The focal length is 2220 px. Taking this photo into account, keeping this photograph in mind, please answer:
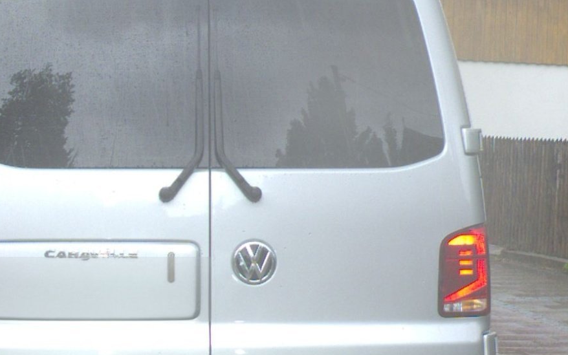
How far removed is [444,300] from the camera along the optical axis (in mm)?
6713

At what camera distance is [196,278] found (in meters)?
6.68

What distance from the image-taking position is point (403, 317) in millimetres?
6702

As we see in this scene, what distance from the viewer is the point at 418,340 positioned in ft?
22.1

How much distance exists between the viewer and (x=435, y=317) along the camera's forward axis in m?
6.71

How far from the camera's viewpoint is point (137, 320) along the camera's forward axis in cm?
665

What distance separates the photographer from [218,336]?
6.64 meters
